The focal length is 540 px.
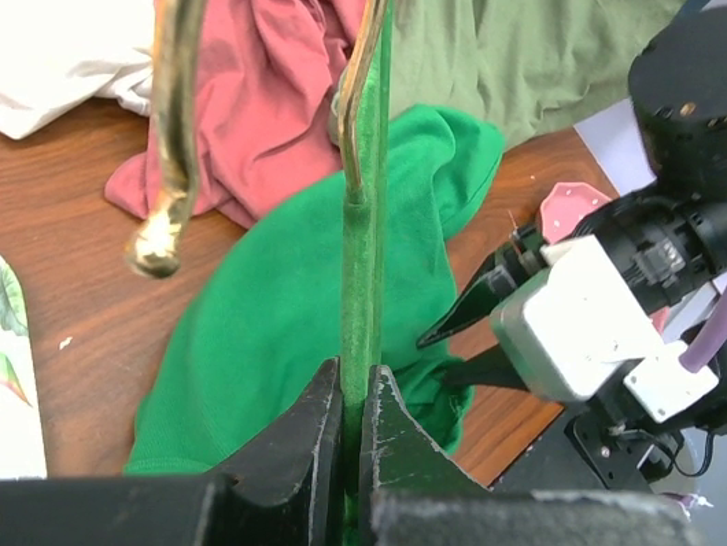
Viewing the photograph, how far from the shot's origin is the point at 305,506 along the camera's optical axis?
65 mm

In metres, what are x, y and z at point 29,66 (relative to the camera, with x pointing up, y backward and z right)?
(0.121, -0.324, -0.196)

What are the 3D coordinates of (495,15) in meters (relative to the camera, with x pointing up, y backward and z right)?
(0.255, -0.530, 0.132)

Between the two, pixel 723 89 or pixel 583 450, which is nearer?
pixel 723 89

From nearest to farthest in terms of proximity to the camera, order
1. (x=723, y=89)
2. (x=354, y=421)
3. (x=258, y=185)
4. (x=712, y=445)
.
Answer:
(x=354, y=421), (x=723, y=89), (x=258, y=185), (x=712, y=445)

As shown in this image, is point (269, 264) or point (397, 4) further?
point (397, 4)

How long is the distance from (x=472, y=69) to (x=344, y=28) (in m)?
0.135

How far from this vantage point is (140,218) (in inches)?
14.17

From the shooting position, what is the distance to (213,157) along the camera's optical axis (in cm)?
36.3

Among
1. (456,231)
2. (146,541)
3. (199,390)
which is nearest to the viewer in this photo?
(146,541)

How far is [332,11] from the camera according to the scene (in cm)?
44.3

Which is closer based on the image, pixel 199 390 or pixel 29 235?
pixel 199 390

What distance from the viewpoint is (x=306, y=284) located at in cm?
35.0

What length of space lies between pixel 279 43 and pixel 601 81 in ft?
1.139

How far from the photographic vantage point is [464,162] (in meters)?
0.448

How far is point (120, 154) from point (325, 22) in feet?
0.624

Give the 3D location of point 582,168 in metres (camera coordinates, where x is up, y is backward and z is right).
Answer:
(0.133, -0.670, 0.278)

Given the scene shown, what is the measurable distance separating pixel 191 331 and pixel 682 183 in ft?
0.833

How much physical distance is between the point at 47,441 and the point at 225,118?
8.87 inches

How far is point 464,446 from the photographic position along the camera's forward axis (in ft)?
1.329

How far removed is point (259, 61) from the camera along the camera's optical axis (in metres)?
0.406

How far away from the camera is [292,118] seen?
0.407 metres

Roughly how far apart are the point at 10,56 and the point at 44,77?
1.9 cm
